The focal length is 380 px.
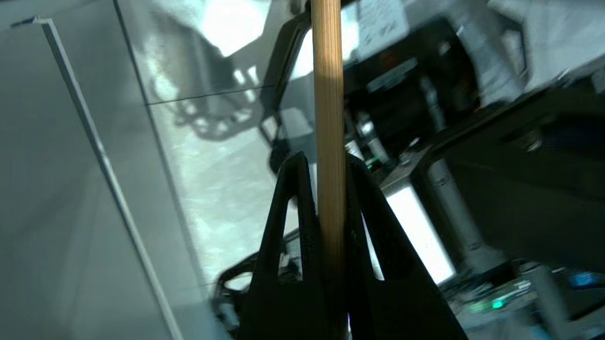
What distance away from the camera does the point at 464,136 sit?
1.494ft

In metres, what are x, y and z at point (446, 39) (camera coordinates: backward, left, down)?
(-0.743, -0.281, -0.255)

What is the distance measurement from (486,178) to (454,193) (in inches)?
2.72

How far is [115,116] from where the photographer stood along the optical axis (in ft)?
1.956

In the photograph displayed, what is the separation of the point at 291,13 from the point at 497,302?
69.4 cm

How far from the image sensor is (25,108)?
343 millimetres

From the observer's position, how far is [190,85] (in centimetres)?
90.3

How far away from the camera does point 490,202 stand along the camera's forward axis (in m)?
0.396

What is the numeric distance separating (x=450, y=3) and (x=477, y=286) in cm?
50.9

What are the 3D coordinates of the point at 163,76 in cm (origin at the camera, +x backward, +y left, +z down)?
(-86.9, 32.5, -21.7)

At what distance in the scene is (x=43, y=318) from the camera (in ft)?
0.960

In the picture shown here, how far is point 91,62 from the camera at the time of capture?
0.535 metres

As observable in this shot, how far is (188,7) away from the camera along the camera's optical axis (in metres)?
0.809

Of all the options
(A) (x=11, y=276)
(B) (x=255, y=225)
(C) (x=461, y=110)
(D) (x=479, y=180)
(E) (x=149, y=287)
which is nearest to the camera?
(A) (x=11, y=276)

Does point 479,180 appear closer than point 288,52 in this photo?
Yes

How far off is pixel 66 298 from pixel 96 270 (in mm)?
75

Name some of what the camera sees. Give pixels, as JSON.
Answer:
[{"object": "light wooden chopstick", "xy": [328, 86]}]

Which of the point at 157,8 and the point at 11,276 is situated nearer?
the point at 11,276
